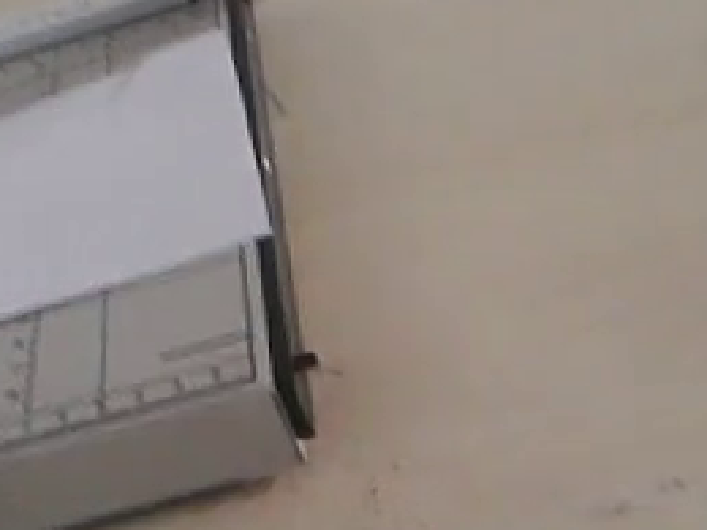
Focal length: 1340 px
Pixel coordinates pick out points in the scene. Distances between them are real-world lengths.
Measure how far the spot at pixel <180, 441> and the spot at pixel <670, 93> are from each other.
200 mm or so.
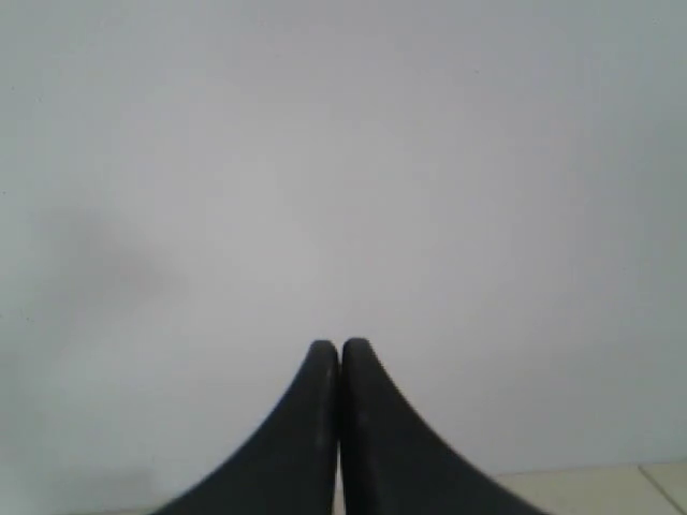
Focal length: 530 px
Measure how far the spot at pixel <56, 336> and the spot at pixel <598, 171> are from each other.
630 mm or so.
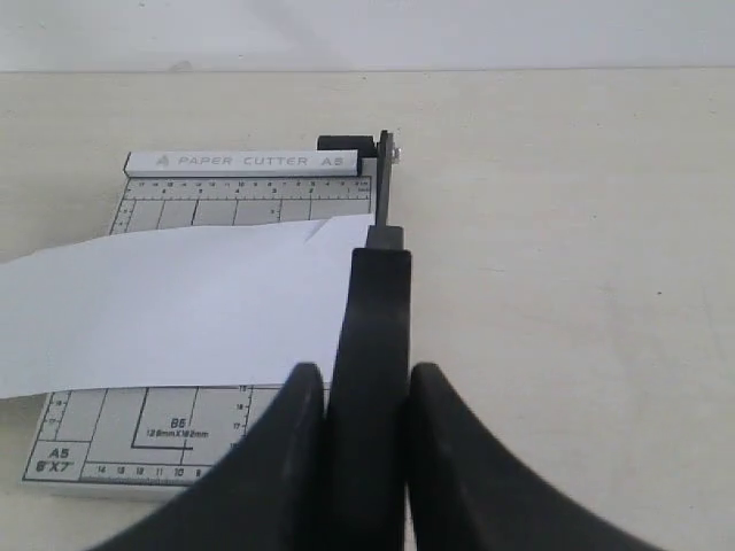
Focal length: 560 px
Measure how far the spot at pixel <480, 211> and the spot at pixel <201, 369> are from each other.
226 mm or so.
